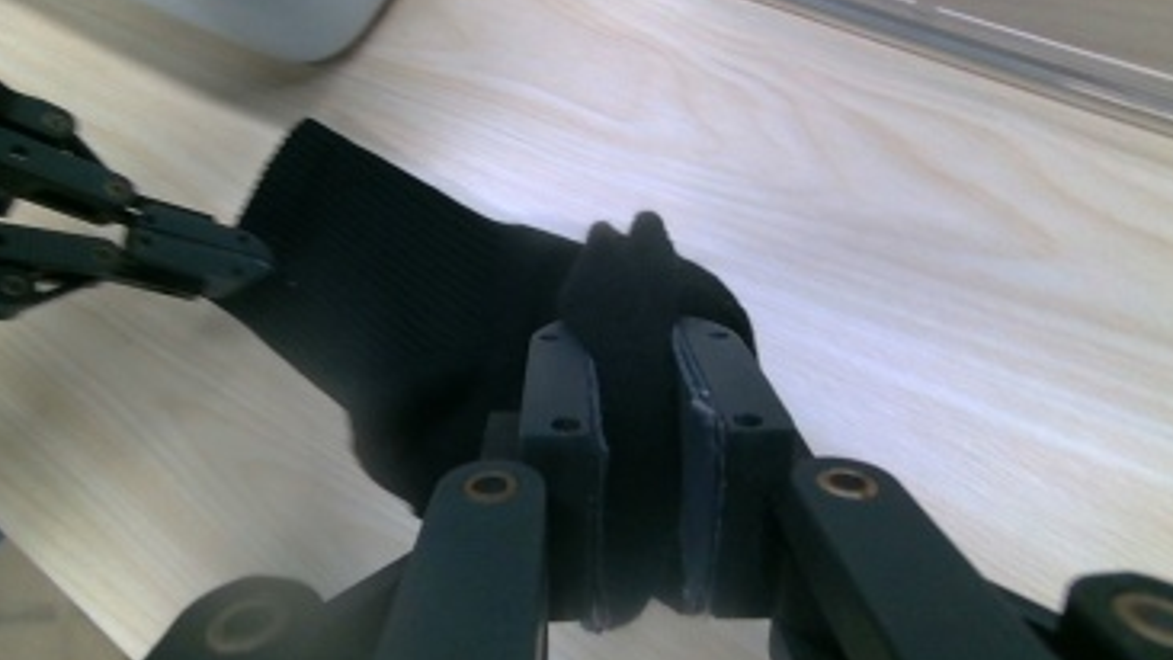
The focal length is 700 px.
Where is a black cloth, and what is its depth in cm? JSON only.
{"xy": [411, 293], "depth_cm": 22.6}
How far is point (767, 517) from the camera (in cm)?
7.7
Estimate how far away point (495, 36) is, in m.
0.252
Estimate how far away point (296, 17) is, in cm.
24.1
